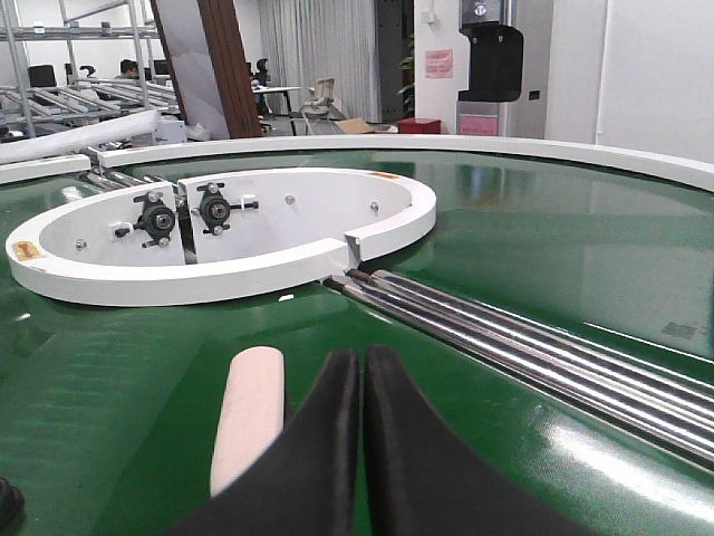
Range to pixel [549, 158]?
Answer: Pixel [549, 158] sits about 1369 mm away.
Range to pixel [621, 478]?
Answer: Pixel [621, 478] sits about 344 mm away.
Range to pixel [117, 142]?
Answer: Pixel [117, 142] sits about 1933 mm away.
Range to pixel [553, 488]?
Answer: Pixel [553, 488] sits about 339 mm away.
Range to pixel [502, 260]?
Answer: Pixel [502, 260] sits about 719 mm away.
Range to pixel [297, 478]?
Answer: Pixel [297, 478] sits about 70 mm away.
